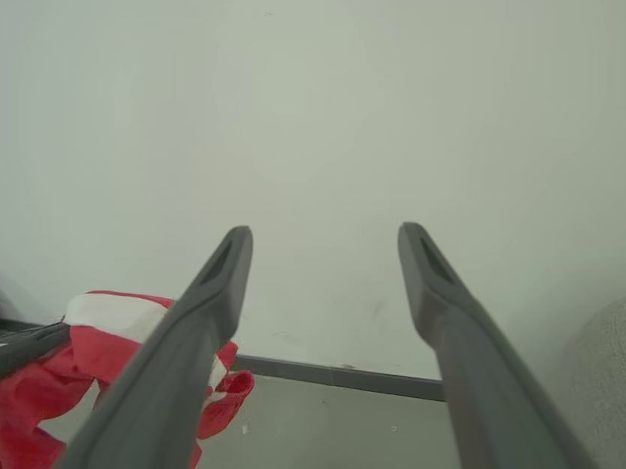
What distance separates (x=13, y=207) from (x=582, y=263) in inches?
37.60

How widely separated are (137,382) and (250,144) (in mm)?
440

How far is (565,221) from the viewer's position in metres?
0.403

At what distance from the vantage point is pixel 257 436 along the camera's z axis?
0.625m

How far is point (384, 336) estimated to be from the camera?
23.04 inches

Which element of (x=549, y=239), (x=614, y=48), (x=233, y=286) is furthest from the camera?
(x=549, y=239)

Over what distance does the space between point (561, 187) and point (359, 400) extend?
1.522 ft

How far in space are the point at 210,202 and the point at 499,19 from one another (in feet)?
1.364

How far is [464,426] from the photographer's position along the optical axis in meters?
0.070

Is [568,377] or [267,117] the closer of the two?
[568,377]

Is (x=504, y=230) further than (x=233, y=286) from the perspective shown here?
Yes

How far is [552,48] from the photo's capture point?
1.064 ft

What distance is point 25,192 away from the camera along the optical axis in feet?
2.233

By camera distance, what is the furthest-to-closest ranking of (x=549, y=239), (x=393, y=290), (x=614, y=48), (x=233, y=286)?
1. (x=393, y=290)
2. (x=549, y=239)
3. (x=614, y=48)
4. (x=233, y=286)

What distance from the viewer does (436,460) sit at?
543 millimetres

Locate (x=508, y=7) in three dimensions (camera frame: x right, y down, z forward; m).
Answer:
(0.174, -0.201, 0.319)

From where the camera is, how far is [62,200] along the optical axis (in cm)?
65.7

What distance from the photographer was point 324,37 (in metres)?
0.381

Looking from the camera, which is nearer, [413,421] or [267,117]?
[267,117]

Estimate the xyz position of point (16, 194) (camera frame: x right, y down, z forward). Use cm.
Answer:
(-57.1, -7.7, 69.2)

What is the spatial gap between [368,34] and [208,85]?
20.5 cm

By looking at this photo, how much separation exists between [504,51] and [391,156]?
0.147 metres

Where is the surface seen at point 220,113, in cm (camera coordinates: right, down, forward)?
(-11.7, -15.6, 46.7)
